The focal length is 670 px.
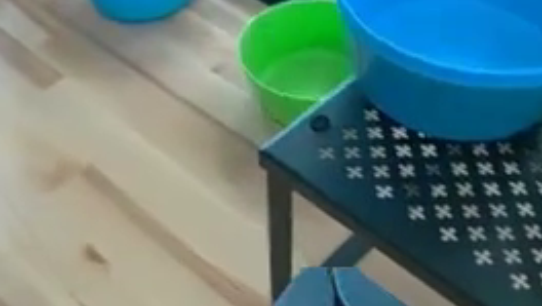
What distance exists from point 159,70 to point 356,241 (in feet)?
0.761

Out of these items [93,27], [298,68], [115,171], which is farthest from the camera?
[93,27]

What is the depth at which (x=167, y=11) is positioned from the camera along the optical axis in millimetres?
611

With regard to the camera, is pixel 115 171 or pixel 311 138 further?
pixel 115 171

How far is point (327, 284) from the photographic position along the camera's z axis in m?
0.096

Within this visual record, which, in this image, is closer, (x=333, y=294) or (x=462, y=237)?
(x=333, y=294)

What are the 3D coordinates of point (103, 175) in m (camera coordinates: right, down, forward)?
(-0.122, 0.017, 0.491)

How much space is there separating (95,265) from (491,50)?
10.95 inches

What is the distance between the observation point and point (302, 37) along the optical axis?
0.559 metres

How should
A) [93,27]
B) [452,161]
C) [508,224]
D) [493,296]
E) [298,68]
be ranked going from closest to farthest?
[493,296], [508,224], [452,161], [298,68], [93,27]

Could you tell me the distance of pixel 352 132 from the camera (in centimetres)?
30.2

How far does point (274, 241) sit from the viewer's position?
34.1 centimetres

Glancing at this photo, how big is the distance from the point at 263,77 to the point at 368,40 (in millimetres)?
279

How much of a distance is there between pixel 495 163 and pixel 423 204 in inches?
1.58

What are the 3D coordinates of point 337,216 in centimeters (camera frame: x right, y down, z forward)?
(2.8, 2.7, 27.9)

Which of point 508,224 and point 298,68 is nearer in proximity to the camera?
point 508,224

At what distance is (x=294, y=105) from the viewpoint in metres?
0.484

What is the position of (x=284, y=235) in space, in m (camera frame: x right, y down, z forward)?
(0.007, 0.041, 0.333)

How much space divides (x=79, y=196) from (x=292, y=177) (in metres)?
0.240

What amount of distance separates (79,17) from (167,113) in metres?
0.160

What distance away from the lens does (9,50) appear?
59.3 cm

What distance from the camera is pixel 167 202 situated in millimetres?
472

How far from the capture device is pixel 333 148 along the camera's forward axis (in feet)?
0.968
